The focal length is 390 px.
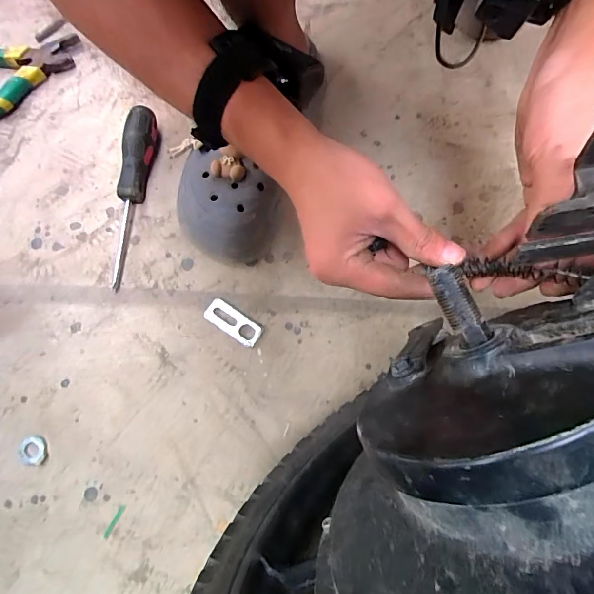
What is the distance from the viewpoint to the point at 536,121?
0.687 ft

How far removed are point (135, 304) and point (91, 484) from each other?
0.168 metres

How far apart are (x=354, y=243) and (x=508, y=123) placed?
332mm

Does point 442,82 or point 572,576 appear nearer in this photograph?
point 572,576

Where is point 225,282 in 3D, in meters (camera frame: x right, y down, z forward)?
(-0.073, -0.015, 0.398)

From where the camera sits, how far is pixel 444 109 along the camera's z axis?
44.6 cm

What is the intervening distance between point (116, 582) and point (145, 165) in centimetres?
39.3

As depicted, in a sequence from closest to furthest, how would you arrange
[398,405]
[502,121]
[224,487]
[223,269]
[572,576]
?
[572,576]
[398,405]
[224,487]
[223,269]
[502,121]

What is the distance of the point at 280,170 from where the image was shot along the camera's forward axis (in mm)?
253

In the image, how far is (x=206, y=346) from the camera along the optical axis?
0.381m

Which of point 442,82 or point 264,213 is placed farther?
point 442,82

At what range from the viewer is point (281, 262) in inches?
15.86

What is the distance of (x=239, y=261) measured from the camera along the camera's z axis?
0.401 m

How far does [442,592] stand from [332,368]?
252 millimetres

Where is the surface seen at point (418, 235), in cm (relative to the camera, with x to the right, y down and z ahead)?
(7.4, -3.7, 23.8)

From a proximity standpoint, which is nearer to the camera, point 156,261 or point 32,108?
point 156,261

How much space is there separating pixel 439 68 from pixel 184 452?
1.642 feet

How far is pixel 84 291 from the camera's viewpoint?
15.59 inches

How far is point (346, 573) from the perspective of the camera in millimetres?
154

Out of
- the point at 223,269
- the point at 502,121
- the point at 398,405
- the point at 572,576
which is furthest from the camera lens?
the point at 502,121

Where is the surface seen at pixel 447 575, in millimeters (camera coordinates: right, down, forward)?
(50, 92, 129)

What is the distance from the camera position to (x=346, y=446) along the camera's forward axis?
0.972ft

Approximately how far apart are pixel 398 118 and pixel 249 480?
410 mm
